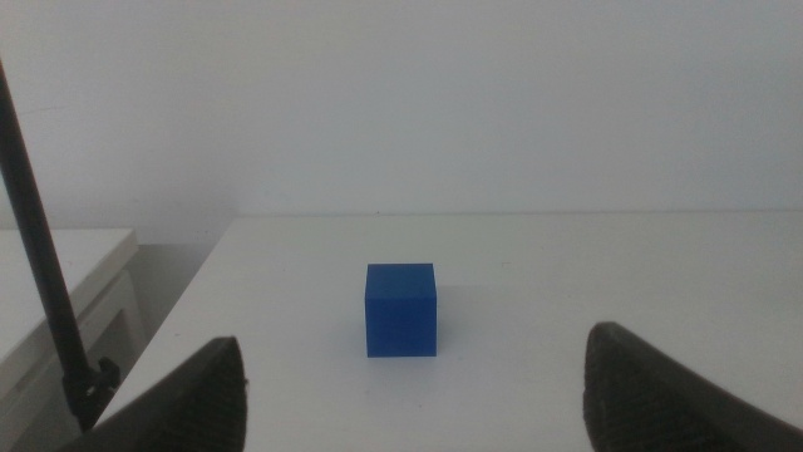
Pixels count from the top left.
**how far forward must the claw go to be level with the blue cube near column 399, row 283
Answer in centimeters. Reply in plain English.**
Along the tool axis, the blue cube near column 399, row 283 sits beyond the tool tip by 27.5 cm.

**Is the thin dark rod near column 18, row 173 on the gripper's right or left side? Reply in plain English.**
The lateral correction needed for the thin dark rod near column 18, row 173 is to the left.

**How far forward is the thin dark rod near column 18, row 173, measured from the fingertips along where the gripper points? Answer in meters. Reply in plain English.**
Looking down the gripper's axis, the fingertips are behind the thin dark rod near column 18, row 173 by 0.285 m.

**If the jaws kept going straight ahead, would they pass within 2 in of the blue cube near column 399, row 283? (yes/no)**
no

